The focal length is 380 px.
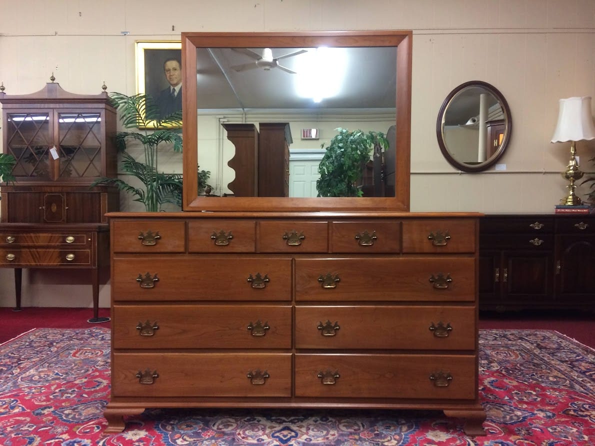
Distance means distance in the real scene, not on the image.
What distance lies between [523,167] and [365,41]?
2.93 metres

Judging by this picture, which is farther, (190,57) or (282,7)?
(282,7)

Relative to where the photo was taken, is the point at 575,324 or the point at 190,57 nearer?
the point at 190,57

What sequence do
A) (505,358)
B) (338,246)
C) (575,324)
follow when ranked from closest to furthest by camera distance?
(338,246) → (505,358) → (575,324)

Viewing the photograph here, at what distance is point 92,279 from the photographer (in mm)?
3699

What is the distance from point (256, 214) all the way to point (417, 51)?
325 centimetres

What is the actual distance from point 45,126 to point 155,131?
1.06 meters

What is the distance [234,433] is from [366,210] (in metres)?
1.31

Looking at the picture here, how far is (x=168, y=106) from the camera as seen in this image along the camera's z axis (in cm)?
406

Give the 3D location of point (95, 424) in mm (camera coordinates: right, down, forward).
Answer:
(-1028, 1024, 1947)

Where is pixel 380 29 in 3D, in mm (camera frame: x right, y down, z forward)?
(922, -2149, 4242)

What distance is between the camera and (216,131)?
2098 millimetres

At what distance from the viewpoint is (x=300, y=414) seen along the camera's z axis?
2.04 m

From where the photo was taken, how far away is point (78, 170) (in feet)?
12.7

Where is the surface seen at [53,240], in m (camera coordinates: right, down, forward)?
(-2.27, 0.16, 3.57)

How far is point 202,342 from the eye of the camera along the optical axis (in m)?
1.86

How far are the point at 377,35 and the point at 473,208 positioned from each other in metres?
2.69

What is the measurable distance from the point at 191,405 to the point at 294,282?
773 millimetres

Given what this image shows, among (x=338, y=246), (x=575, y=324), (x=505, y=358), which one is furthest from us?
(x=575, y=324)

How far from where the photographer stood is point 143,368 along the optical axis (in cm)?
186

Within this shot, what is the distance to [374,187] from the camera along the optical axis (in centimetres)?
209

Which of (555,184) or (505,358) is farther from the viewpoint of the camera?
(555,184)

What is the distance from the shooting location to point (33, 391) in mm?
2305
